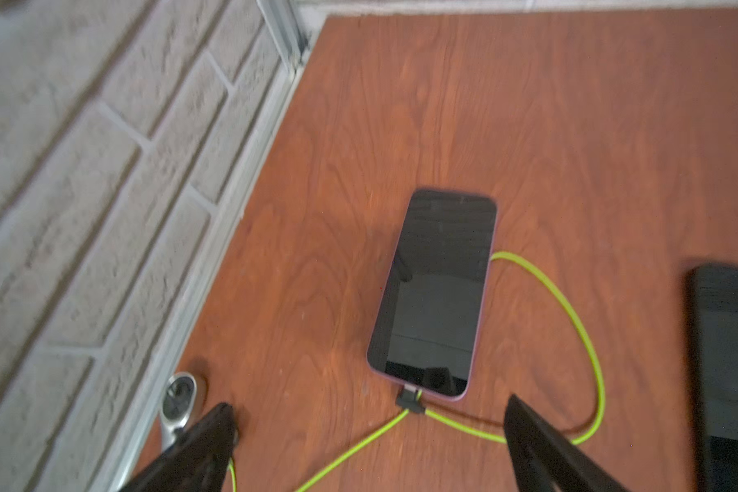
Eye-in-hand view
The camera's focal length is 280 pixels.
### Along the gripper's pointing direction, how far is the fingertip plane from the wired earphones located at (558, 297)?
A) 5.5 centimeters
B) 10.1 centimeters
B) 10.1 centimeters

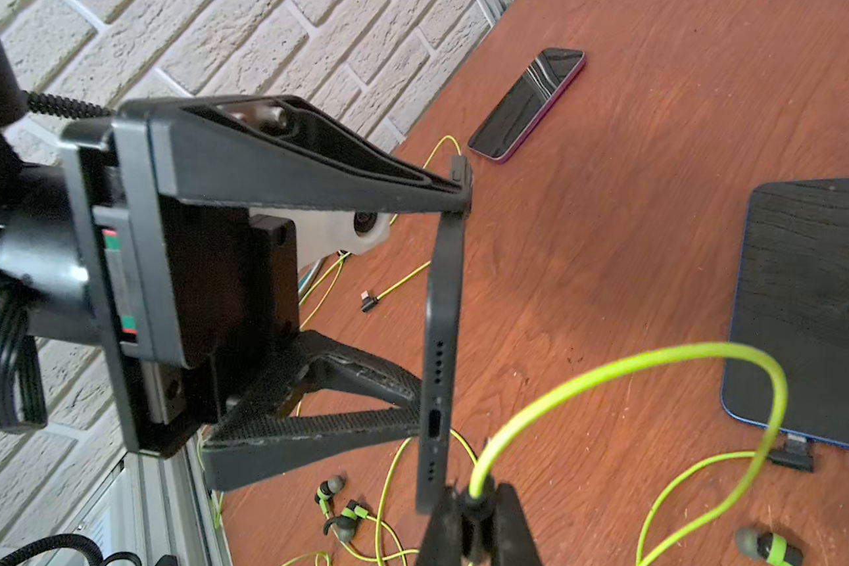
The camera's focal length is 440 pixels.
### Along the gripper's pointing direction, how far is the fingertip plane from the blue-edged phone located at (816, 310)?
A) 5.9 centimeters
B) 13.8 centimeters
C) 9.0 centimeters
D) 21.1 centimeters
B) 13.8 centimeters

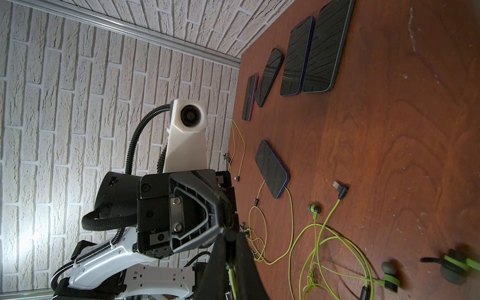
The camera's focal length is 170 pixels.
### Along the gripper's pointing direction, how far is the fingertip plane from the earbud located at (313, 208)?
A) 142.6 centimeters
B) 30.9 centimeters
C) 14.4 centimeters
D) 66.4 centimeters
C) 14.4 centimeters

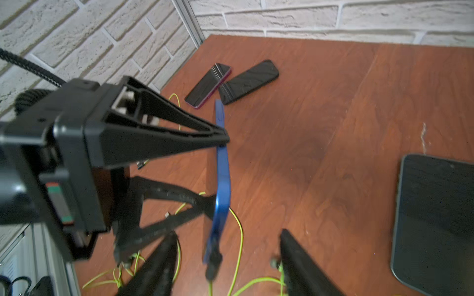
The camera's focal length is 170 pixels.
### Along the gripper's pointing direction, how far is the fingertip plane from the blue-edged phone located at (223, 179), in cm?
2.0 centimeters.

